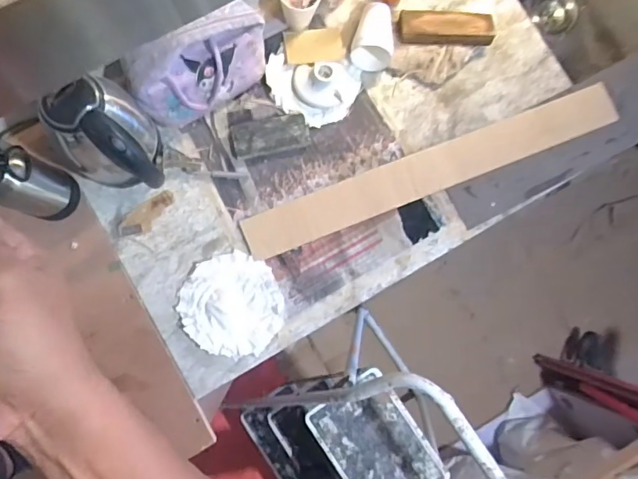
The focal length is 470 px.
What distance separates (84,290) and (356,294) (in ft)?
1.619

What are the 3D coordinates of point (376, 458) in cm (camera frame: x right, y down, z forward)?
(12.4, 47.6, 104.0)

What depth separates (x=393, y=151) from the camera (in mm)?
914

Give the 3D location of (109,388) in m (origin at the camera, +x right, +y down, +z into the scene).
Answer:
(-0.111, 0.079, 0.247)

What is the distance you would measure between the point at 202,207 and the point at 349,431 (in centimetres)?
58.4

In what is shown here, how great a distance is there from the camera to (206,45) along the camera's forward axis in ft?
2.548

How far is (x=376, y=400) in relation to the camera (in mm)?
1055

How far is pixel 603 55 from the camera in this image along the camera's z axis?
118.3 cm

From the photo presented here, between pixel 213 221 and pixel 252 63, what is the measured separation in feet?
0.969

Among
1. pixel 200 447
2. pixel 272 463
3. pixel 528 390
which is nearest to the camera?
pixel 200 447

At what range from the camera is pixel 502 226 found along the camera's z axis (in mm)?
1901

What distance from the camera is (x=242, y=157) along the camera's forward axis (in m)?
0.865

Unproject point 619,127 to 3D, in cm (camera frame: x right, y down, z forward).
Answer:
(61.0, -22.8, 99.0)

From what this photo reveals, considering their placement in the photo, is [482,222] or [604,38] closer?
[482,222]

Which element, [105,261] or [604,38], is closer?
[105,261]

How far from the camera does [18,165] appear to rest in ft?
2.149

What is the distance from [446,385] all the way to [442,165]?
1.294 metres

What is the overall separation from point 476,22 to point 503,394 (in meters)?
1.489

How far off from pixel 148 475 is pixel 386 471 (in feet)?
2.959

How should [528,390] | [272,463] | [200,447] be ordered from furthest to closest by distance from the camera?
[528,390], [272,463], [200,447]

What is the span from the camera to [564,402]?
5.793 feet

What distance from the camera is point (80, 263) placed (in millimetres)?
841

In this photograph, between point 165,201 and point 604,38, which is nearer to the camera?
point 165,201
